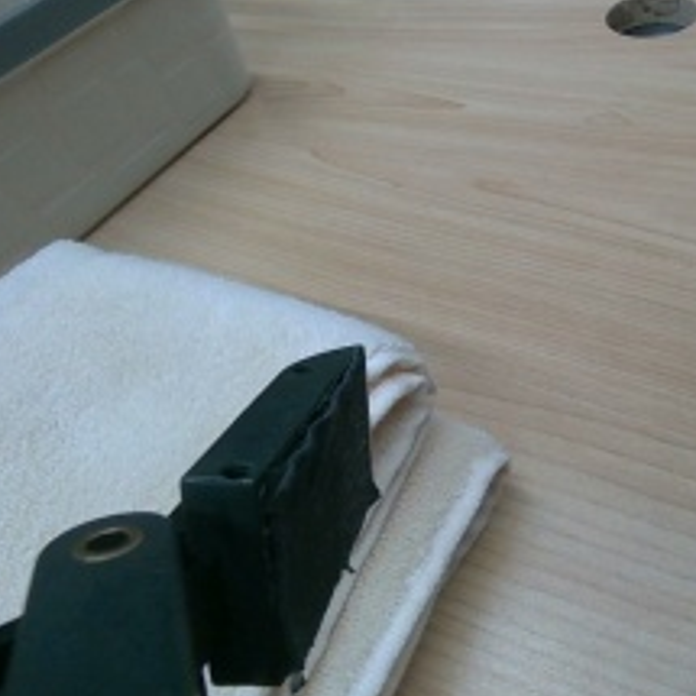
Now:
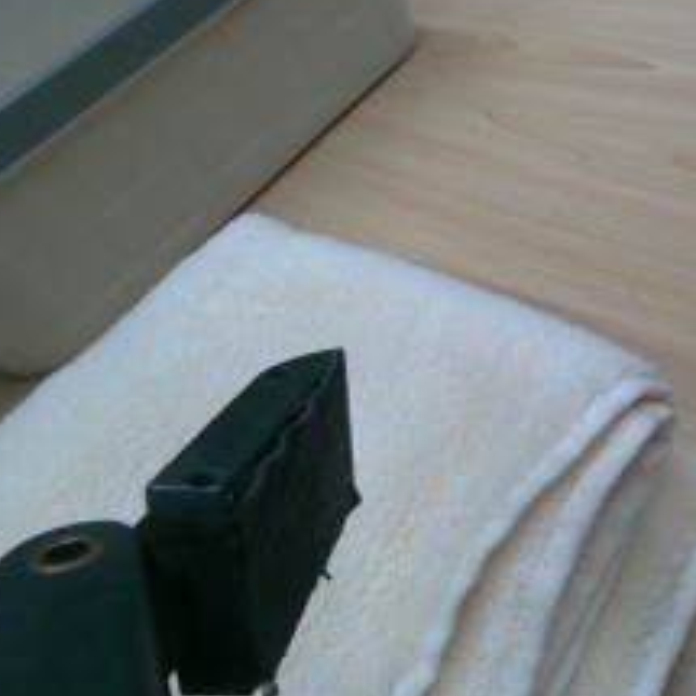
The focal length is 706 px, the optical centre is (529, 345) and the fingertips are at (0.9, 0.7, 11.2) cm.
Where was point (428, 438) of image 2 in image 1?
[211, 418]
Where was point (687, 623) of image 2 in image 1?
[445, 560]
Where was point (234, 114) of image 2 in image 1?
[58, 154]
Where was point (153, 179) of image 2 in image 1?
out of view
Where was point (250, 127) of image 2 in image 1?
[77, 167]
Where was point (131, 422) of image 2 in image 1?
out of view
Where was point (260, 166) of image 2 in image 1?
[90, 204]
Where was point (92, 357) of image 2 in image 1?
out of view
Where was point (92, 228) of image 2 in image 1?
out of view
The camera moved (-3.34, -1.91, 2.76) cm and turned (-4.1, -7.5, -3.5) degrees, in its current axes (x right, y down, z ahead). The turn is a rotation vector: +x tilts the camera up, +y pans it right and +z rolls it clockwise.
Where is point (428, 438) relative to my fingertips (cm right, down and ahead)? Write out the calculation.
Match in image 1: (211, 418)
Lens distortion: small
Without the rotation = (211, 418) rotated by (4.1, 7.5, 3.5) degrees = (315, 349)
Disparity in x = 315 − 428 = -113 px
Pixels from centre = 315 − 529 = -214 px
Depth = (focal length × move right − pixels from centre × move ahead) / disparity = (706 × (-3.34) − (-214) × 2.76) / (-113) = (-2358.04 − (-590.64)) / (-113) = -1767.4 / (-113) = 15.6 cm
Right of the camera = (x − centre x) × depth / focal length = (428 − 529) × 15.6 / 706 = -2.2 cm
Down from the camera = (y − centre y) × depth / focal length = (438 − 345) × 15.6 / 706 = 2.1 cm
Offset = (right, down, depth) − fingertips = (-2.2, 2.1, 15.6) − (0.9, 0.7, 11.2) = (-3.1, 1.4, 4.4) cm
Is that point where the fingertips would close? no
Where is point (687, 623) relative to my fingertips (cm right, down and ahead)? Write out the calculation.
Match in image 1: (445, 560)
Lens distortion: small
Without the rotation = (445, 560) rotated by (4.1, 7.5, 3.5) degrees = (527, 502)
Disparity in x = 527 − 687 = -160 px
Pixels from centre = 527 − 529 = -2 px
Depth = (focal length × move right − pixels from centre × move ahead) / disparity = (706 × (-3.34) − (-2) × 2.76) / (-160) = (-2358.04 − (-5.52)) / (-160) = -2352.52 / (-160) = 14.7 cm
Right of the camera = (x − centre x) × depth / focal length = (687 − 529) × 14.7 / 706 = 3.3 cm
Down from the camera = (y − centre y) × depth / focal length = (623 − 345) × 14.7 / 706 = 5.8 cm
Offset = (right, down, depth) − fingertips = (3.3, 5.8, 14.7) − (0.9, 0.7, 11.2) = (2.4, 5.1, 3.5) cm
Is that point where the fingertips would close? no
